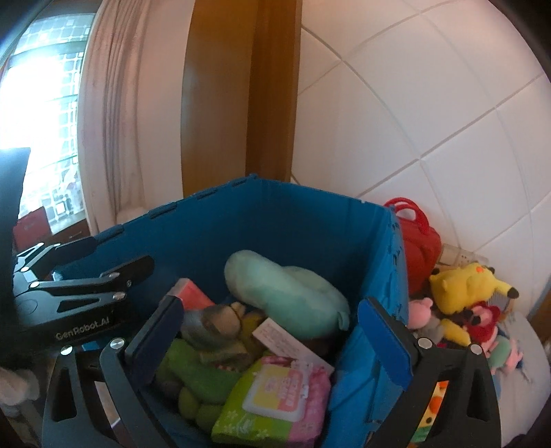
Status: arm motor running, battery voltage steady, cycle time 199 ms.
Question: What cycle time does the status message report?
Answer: The reported cycle time is 199 ms.

Question: Which sits closer to the camera, the blue plastic crate at (310, 220) or the point at (292, 368), in this frame?
Answer: point at (292, 368)

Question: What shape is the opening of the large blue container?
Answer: Roughly rectangular

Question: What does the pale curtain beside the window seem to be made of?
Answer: It seems to be made of fabric.

Question: Distance, the point at (112, 162) to the blue plastic crate at (310, 220) (inches)? Digits only.
Answer: 42.6

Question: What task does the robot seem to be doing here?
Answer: It seems to be sorting soft toys and other items into or out of a container.

